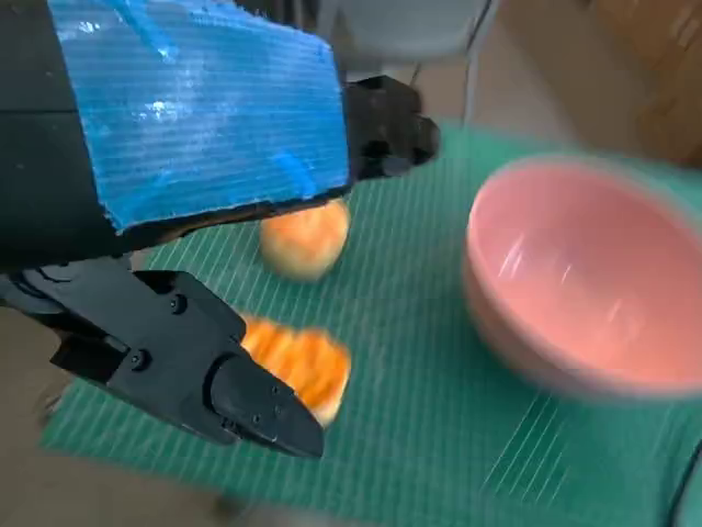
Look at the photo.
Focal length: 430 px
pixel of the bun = x=304, y=240
